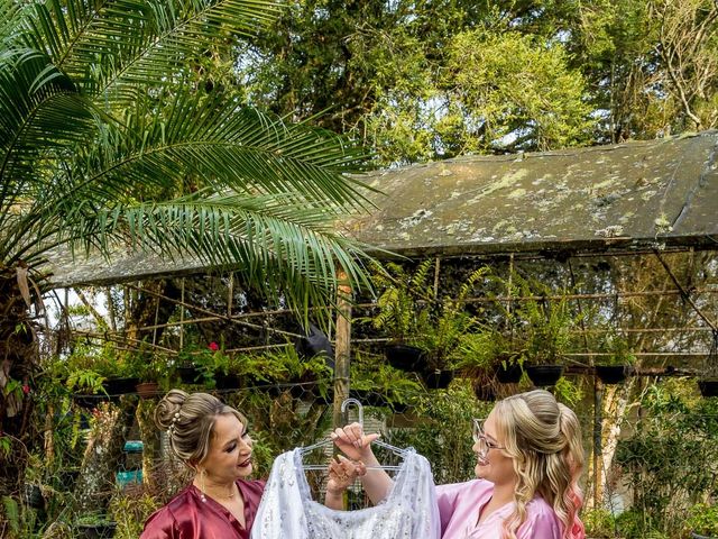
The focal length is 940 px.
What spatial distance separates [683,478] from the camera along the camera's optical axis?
29.1ft

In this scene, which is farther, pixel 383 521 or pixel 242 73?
pixel 242 73

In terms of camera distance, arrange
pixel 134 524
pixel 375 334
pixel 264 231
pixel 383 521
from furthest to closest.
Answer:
1. pixel 375 334
2. pixel 134 524
3. pixel 264 231
4. pixel 383 521

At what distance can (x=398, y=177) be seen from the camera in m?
8.12

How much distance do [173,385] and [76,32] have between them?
11.3 ft

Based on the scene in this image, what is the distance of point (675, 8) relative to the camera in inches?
587

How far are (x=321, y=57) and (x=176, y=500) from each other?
1222 cm

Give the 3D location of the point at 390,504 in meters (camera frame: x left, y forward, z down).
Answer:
(-0.10, 3.06, 0.77)

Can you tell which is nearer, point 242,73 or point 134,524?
point 134,524

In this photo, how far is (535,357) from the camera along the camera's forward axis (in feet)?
23.2

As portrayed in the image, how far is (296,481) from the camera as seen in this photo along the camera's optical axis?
3082mm

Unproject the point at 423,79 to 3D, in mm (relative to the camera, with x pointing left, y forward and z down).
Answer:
(-951, 13836, -2804)

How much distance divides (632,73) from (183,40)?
11.9m

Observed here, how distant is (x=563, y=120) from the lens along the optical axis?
13.9m

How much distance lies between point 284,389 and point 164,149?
287 cm

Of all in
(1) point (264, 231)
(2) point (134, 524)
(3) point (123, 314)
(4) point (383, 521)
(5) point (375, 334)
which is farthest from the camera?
(3) point (123, 314)

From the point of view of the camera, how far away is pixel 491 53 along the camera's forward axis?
534 inches

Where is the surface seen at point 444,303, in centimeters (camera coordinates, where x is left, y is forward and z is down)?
(-76, 829, 30)

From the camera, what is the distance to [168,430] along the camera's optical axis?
3238 mm

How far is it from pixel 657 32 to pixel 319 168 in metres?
11.7

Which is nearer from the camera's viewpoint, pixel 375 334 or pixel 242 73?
pixel 375 334

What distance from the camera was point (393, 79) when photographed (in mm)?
14289

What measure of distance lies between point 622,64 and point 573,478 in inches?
585
